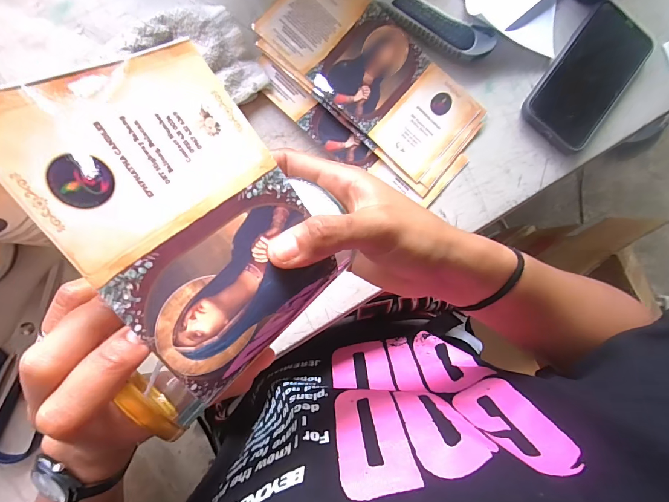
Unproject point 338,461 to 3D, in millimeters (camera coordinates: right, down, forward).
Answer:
(2, 136, 222)

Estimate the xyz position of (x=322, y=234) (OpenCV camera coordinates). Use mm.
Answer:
(-6, -7, 171)

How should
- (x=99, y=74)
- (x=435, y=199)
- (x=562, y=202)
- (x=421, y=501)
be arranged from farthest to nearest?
(x=562, y=202) → (x=435, y=199) → (x=421, y=501) → (x=99, y=74)

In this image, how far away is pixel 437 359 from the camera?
0.37 metres

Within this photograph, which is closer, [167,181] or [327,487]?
[167,181]

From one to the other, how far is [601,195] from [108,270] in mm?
1542

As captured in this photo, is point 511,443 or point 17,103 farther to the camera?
point 511,443

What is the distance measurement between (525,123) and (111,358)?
40.1cm

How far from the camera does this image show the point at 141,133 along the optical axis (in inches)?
5.93

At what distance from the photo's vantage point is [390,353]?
0.39 m

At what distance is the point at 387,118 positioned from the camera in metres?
0.35

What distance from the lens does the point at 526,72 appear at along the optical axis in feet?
1.22

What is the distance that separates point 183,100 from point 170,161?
0.095ft

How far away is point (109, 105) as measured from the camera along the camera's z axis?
5.64 inches

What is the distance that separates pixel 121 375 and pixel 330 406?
0.18 metres

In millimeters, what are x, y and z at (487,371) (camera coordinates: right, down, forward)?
(139, 110, 310)

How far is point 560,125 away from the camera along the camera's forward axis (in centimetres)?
35.8

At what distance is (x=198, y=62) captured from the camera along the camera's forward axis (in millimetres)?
168

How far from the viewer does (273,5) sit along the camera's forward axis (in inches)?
13.71

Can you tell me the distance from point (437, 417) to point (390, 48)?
0.33 metres

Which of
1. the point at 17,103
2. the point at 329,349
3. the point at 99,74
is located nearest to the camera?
the point at 17,103

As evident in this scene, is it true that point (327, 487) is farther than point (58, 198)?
Yes

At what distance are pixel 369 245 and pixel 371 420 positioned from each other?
14.0 centimetres
